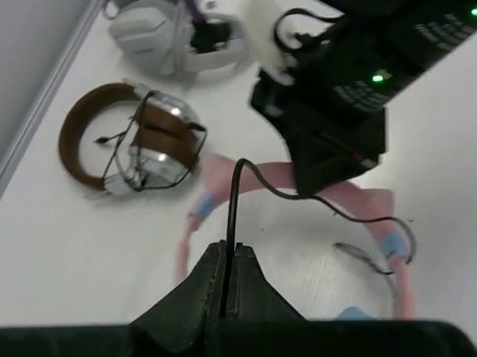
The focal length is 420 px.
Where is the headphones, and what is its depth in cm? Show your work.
Location: (169, 136)
Edges: (111, 193), (150, 90)
Size in pixels = √((150 − 111)² + (193 − 90)²) = 110 px
Actual size ≈ 13.2 cm
Distance = focal length × actual size ÷ size in pixels = 420 × 13.2 ÷ 110 = 50.4 cm
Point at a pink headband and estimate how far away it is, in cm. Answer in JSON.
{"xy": [362, 203], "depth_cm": 38.0}
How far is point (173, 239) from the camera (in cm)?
50.6
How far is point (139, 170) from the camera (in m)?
0.484
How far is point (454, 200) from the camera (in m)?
0.467
